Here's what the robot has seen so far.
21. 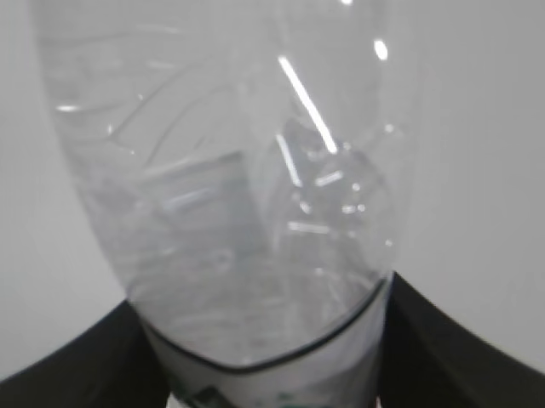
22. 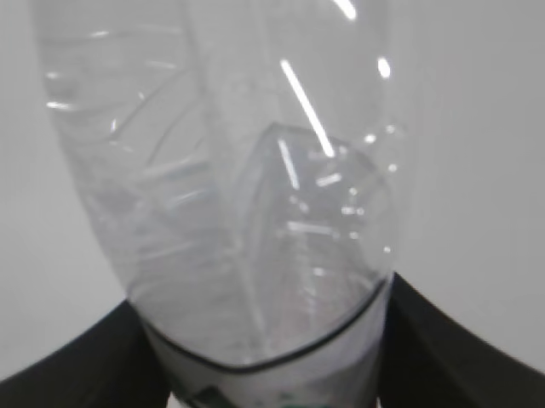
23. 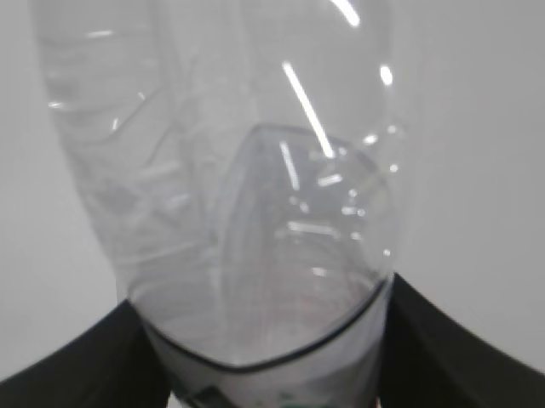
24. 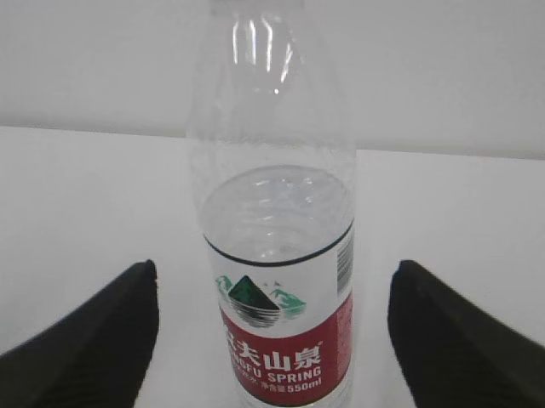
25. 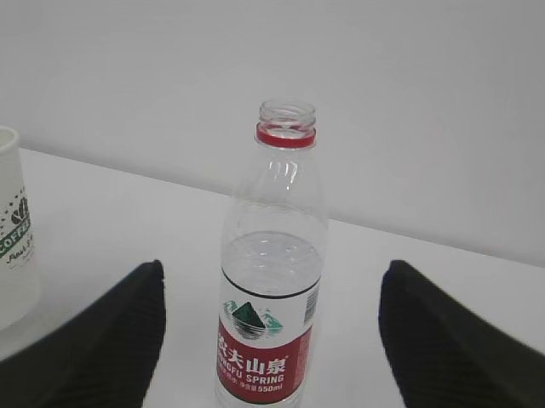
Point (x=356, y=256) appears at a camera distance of 0.477 m.
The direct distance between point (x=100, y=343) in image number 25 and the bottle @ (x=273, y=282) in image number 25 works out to 0.155 m.
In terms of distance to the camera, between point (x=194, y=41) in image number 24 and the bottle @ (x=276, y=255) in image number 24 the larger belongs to point (x=194, y=41) in image number 24.
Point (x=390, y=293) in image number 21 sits 0.098 m from the camera.
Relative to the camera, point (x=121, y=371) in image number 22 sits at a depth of 0.071 m.
